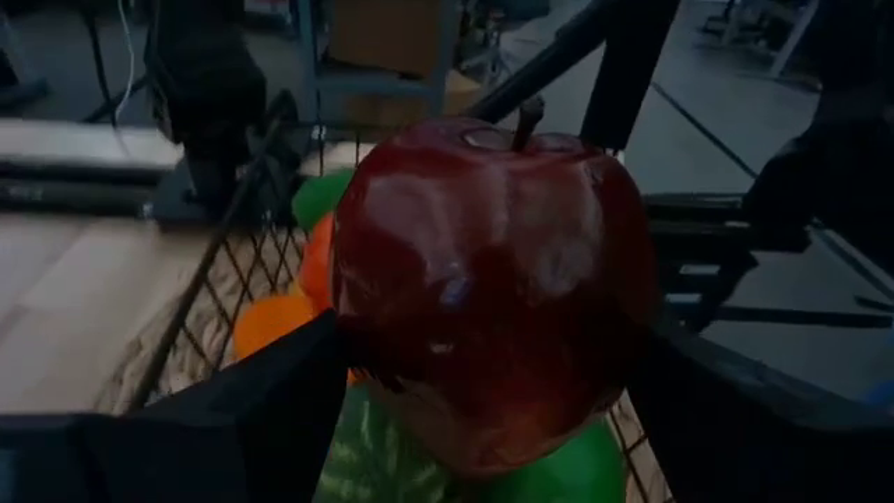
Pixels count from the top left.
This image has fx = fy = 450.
1. Where along the depth axis is the apple at 489,285, counting from the camera (cm)? Tell me briefly.
I'd estimate 7.7 centimeters.
2. Does the apple at 489,285 fit in 12 centimeters of space side to side?
Yes.
